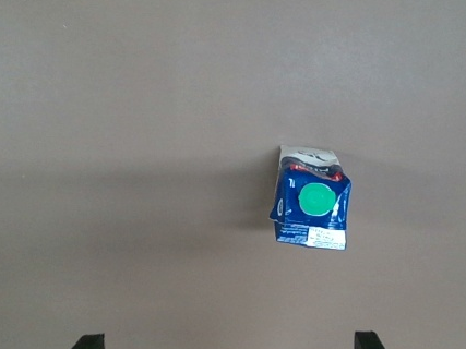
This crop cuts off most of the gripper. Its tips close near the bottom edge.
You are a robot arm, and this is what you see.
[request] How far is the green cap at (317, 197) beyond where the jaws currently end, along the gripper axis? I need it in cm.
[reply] 25.0 centimetres
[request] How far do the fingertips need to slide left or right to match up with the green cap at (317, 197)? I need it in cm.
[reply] right: 7.0 centimetres
